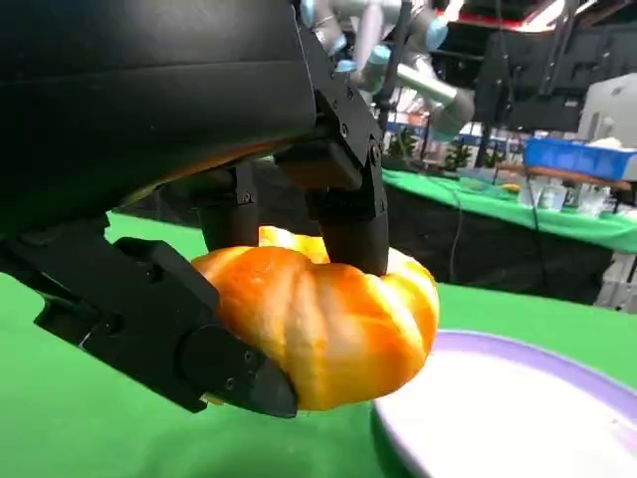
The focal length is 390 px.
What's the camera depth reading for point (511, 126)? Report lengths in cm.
229.6 cm

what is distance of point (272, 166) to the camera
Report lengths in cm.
93.9 cm

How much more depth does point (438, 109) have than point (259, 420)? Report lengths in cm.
134.8 cm

